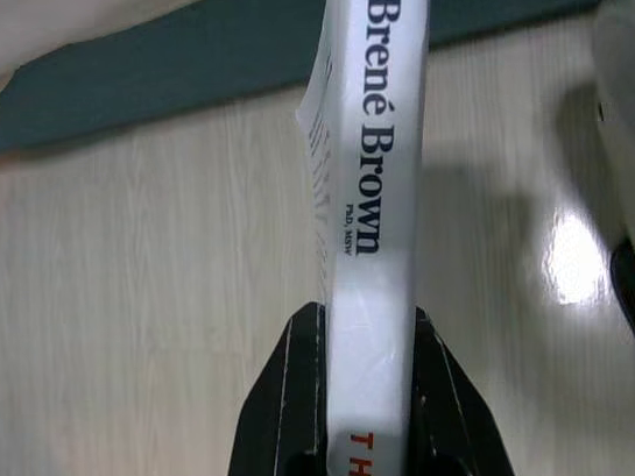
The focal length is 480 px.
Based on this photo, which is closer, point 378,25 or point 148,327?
point 378,25

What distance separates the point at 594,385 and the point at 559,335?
0.049m

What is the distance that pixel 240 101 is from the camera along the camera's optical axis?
1.803 ft

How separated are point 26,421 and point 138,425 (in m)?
0.242

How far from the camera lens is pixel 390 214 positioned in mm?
67

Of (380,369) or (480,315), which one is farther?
(480,315)

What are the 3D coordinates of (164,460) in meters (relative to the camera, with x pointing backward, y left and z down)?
(-0.610, 0.197, 0.287)

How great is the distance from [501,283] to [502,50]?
0.215 m

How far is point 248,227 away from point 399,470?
1.619 feet

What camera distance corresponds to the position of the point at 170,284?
607 millimetres

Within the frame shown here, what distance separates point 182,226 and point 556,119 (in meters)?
0.433

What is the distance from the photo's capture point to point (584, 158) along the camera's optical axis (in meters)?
0.407

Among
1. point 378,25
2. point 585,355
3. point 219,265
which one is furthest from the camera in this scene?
point 219,265

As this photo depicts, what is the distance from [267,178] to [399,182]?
1.569ft

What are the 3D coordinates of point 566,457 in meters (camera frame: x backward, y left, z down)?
(-0.412, -0.219, 0.193)

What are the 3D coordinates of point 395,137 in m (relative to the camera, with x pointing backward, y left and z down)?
(-0.067, -0.011, -0.014)

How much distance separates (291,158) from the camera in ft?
1.709

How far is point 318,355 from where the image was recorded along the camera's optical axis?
3.07 inches

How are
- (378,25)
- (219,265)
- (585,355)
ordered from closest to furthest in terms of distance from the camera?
1. (378,25)
2. (585,355)
3. (219,265)

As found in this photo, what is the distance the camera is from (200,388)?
1.916 ft

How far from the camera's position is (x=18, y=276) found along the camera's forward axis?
29.52 inches

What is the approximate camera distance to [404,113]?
0.067m

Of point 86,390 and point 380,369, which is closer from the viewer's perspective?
point 380,369
